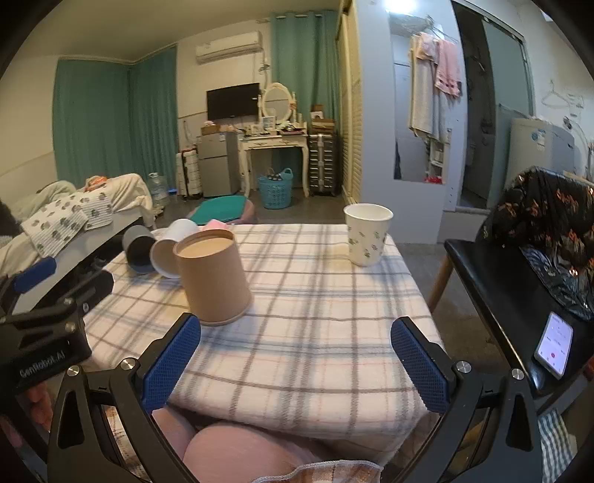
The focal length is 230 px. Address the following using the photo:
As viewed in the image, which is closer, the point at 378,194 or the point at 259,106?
the point at 378,194

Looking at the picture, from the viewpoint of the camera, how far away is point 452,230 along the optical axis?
4.591 feet

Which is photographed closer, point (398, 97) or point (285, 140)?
point (398, 97)

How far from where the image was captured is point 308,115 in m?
2.427

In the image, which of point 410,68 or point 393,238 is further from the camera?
point 393,238

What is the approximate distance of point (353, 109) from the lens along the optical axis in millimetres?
1613

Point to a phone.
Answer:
[554, 344]

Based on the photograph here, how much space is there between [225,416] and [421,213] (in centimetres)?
155.2

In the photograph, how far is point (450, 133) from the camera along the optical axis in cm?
107.1

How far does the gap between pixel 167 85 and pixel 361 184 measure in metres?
3.243

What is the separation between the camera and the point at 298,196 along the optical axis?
2.574m

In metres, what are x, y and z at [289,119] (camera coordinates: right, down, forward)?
(-0.089, -1.569, 2.435)

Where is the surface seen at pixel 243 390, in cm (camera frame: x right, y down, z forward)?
(-4.7, 12.5, 17.2)

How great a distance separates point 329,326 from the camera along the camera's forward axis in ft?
0.786

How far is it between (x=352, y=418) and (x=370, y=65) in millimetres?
1502

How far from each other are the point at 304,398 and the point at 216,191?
9.396ft

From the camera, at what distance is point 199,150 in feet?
7.966

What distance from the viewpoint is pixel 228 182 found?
8.652ft

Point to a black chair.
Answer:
(519, 297)
